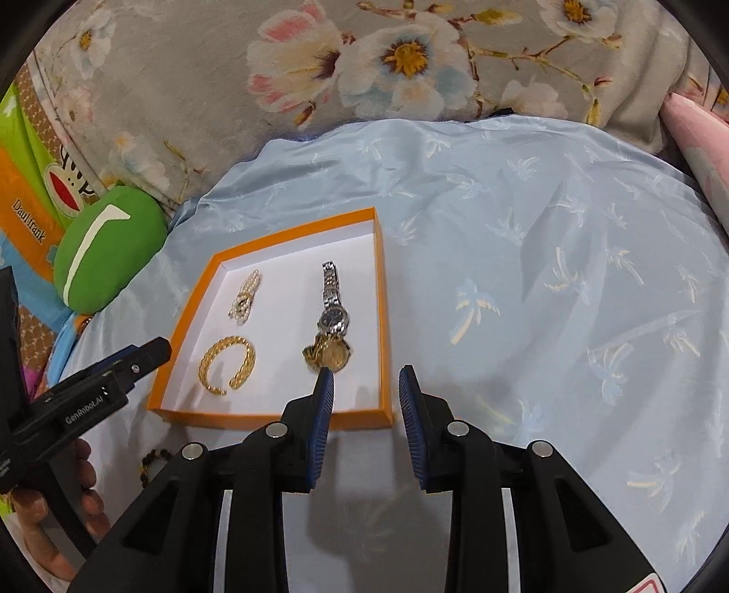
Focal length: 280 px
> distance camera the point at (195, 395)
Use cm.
21.0 centimeters
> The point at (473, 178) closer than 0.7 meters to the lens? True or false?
True
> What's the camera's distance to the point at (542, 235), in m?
0.218 meters
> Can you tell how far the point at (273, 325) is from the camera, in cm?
24.5 centimeters
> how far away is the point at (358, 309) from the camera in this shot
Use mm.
230 millimeters
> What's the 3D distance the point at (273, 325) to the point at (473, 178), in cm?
27.1 centimeters
